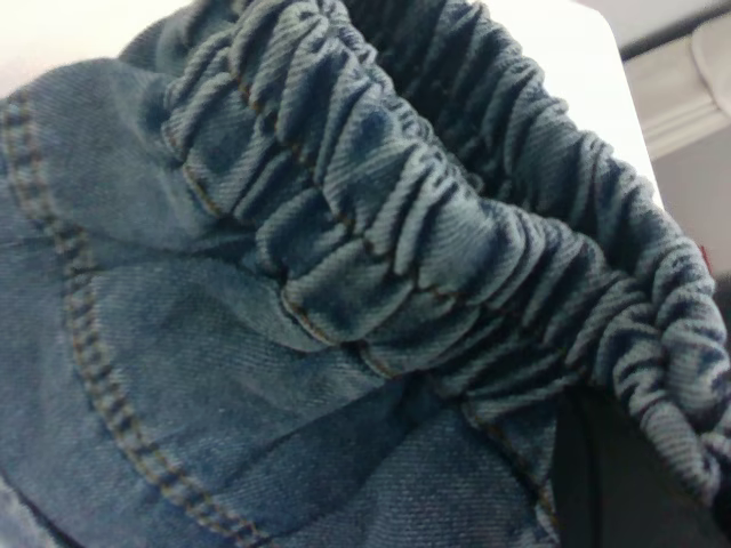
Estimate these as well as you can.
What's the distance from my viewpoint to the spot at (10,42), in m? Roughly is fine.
roughly 0.34 metres
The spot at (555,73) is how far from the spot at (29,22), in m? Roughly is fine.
roughly 0.51 metres
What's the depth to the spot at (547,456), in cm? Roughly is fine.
roughly 13 centimetres
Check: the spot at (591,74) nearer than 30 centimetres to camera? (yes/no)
no
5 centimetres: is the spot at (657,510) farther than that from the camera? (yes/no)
yes
